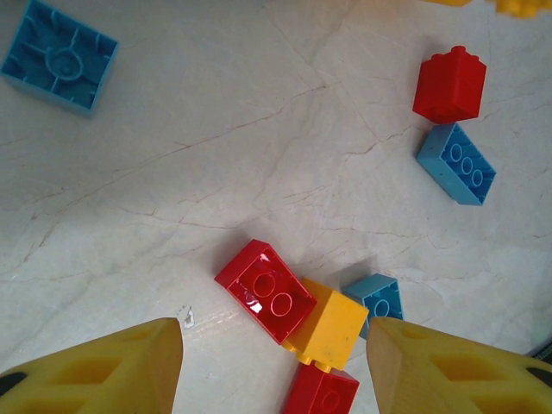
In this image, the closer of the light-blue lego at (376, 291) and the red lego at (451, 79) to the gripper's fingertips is the light-blue lego.
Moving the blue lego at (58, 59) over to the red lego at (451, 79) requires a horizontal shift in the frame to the right.
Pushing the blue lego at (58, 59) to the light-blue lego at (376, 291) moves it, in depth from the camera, farther
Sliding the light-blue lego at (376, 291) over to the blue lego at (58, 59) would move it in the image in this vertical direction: up.
